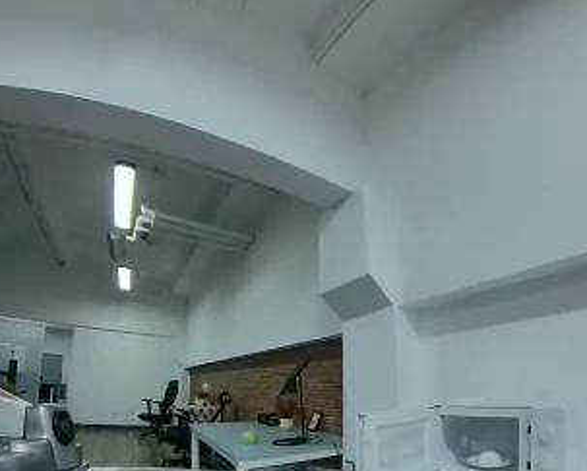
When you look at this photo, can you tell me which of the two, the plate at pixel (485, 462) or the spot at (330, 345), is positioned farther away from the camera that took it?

Of the plate at pixel (485, 462) and the spot at (330, 345), the camera is farther from the spot at (330, 345).

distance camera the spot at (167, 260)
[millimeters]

The spot at (167, 260) lies at roughly 4953 millimeters from the camera.

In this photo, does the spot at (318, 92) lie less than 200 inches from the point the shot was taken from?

Yes.

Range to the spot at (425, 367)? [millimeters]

In camera coordinates, the spot at (425, 367) has a depth of 1258 millimeters.

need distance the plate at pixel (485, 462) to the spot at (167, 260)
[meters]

From the plate at pixel (485, 462) to the spot at (167, 260) it is 5.171 meters.

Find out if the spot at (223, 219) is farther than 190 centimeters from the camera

Yes.

